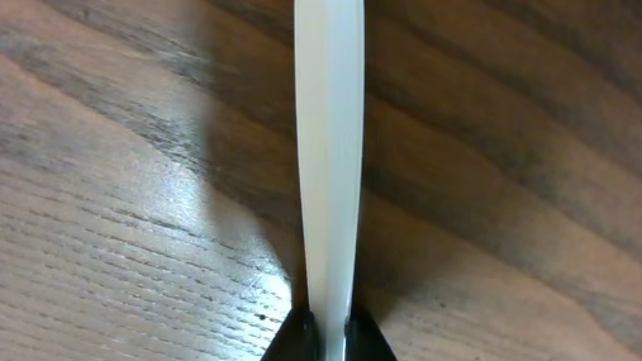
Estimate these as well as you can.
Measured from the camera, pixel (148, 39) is 7 centimetres away.
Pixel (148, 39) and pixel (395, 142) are 5 centimetres apart.
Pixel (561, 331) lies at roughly 10 centimetres from the camera.
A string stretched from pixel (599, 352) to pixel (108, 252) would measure 12 centimetres.
